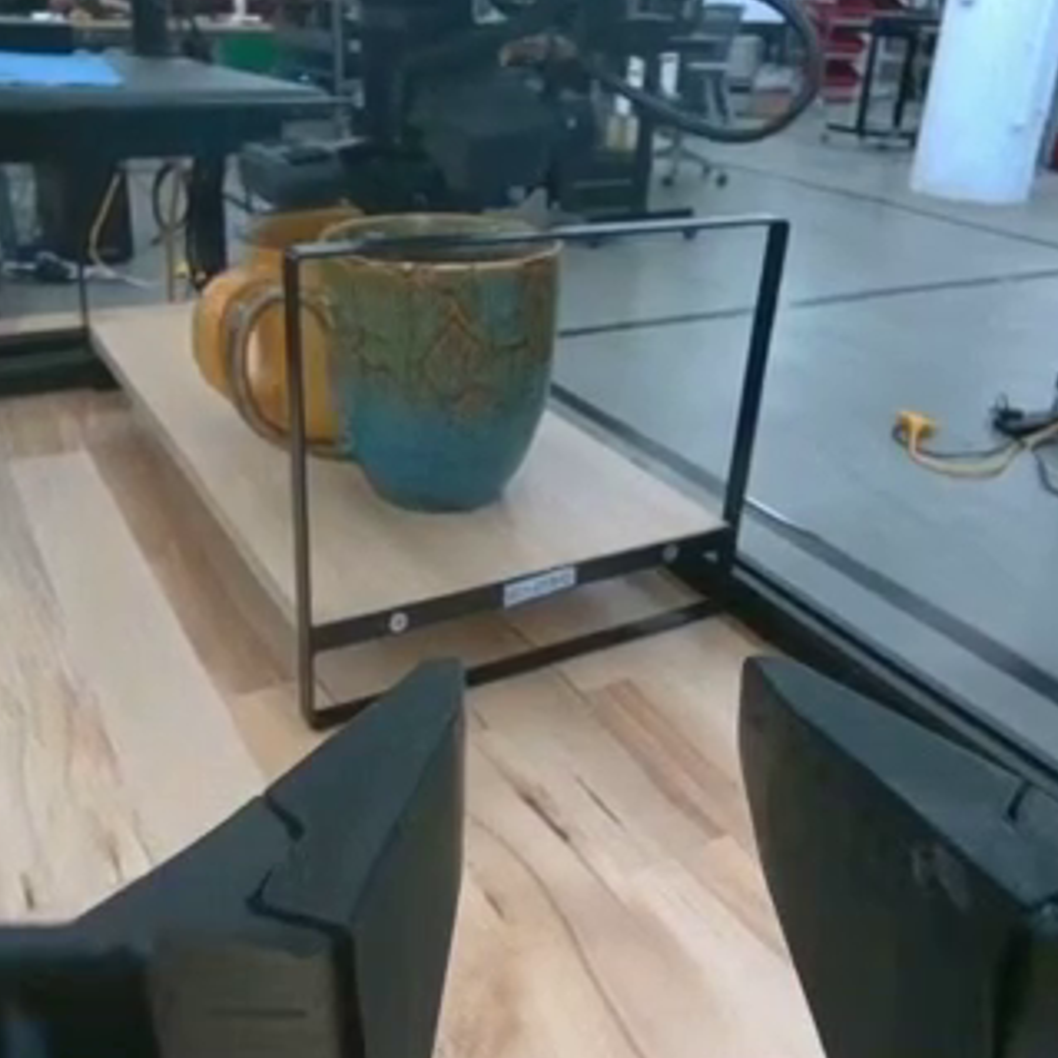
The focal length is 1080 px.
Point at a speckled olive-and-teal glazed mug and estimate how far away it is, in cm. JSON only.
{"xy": [442, 316], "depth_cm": 41.9}
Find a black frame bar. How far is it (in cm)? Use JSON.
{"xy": [701, 552], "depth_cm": 49.0}
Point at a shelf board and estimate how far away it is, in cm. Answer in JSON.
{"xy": [582, 509], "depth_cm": 49.5}
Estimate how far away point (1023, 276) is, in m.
4.817
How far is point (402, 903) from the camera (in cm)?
7.3
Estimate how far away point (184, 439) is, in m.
0.543
